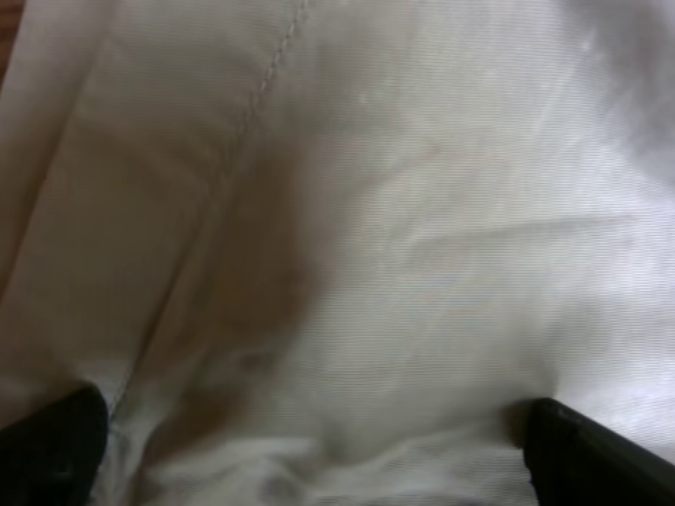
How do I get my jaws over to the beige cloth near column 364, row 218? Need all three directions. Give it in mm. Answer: right: 10 millimeters / up: 40 millimeters / forward: 10 millimeters
